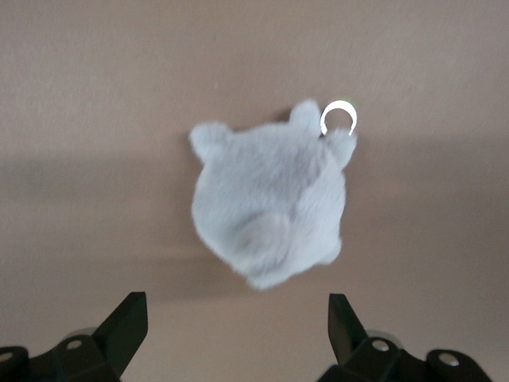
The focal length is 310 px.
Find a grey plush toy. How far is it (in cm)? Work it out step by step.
Pixel: (269, 200)
Endpoints: (192, 215), (344, 181)
Size in the image = √((344 − 192)² + (215 − 181)²) = 156 px
True size ≈ 8.6 cm
Distance from the camera = focal length × true size ÷ size in the image = 310 × 8.6 ÷ 156 = 17.1 cm
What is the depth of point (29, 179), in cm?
20.9
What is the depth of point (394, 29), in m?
0.20
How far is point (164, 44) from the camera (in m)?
0.20
